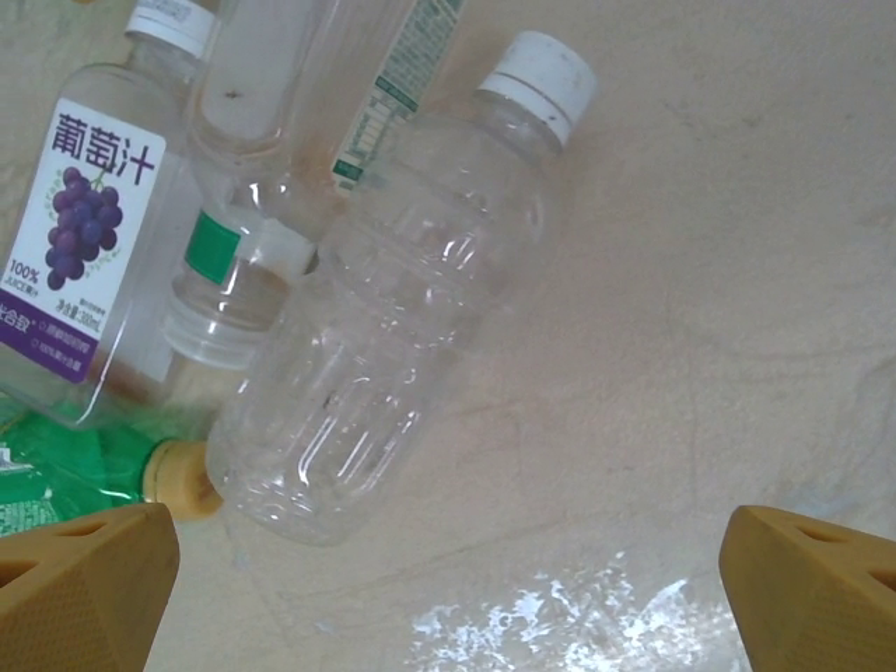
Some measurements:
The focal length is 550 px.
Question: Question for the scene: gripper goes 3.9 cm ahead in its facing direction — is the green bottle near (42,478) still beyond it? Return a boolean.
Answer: true

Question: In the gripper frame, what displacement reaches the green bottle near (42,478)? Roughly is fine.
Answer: left: 15 cm, down: 7 cm, forward: 9 cm

